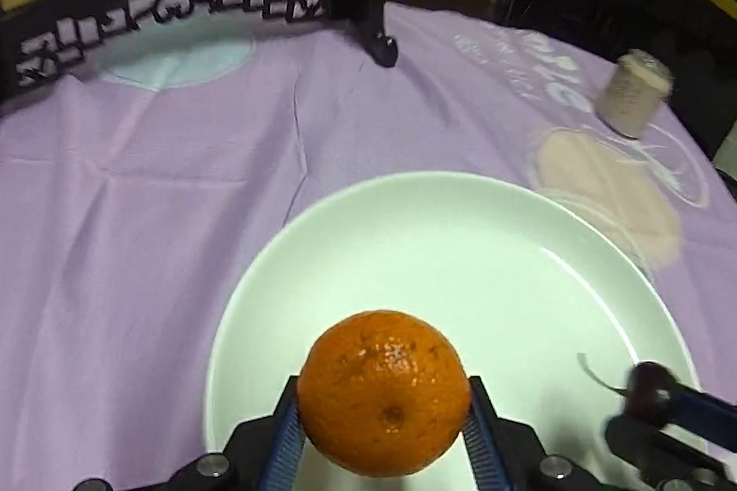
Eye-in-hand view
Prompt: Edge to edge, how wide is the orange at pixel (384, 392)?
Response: Close to 4.1 cm.

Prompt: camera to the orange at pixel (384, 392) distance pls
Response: Estimated at 9.2 cm.

